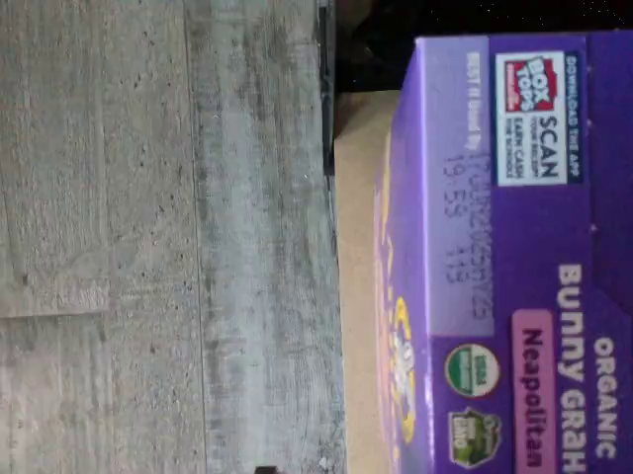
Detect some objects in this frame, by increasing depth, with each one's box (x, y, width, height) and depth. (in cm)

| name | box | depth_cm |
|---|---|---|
| purple cracker box | [375, 32, 258, 442] | 11.1 |
| black plastic object | [336, 0, 297, 92] | 25.7 |
| brown cardboard box | [334, 92, 65, 382] | 31.4 |

